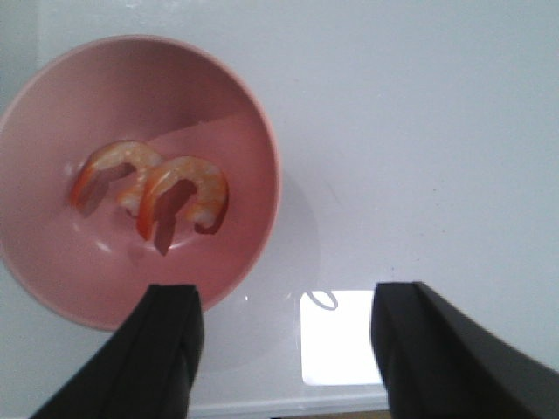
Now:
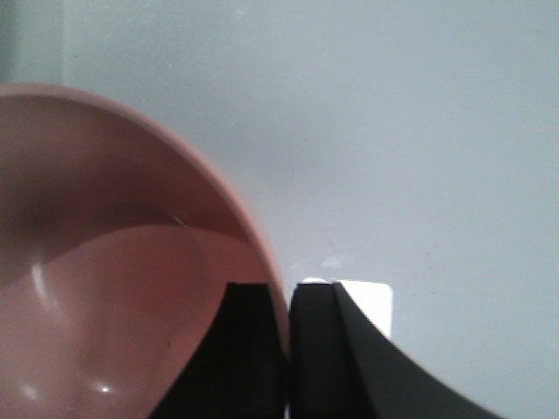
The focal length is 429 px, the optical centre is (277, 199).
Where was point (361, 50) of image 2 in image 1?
out of view
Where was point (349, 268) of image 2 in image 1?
[353, 214]
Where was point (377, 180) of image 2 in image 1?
[373, 120]
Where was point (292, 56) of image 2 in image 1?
[273, 0]
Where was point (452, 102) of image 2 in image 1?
[441, 35]
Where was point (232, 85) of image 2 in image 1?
[214, 33]
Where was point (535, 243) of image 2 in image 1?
[543, 171]
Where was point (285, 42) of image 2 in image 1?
out of view
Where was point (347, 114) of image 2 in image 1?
[335, 55]
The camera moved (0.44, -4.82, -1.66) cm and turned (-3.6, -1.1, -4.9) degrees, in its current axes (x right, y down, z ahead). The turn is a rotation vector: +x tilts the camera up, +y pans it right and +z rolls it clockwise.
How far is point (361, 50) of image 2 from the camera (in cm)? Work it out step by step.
Match in image 1: out of view, so can't triangulate
Estimated depth ~ 28.1 cm
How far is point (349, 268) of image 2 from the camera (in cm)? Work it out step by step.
Match in image 1: (353, 214)
Lens distortion: small
Corrected for the turn = (353, 214) rotated by (3.6, 1.1, 4.9) degrees = (361, 194)
Shift in y = 194 - 268 = -74 px
Pixels from centre = 194 - 199 = -5 px
Depth = (focal length * move down - pixels from centre * move ahead) / shift = (429 * (-4.82) - (-5) * (-1.66)) / (-74) = (-2067.78 - 8.3) / (-74) = -2076.08 / (-74) = 28.1 cm
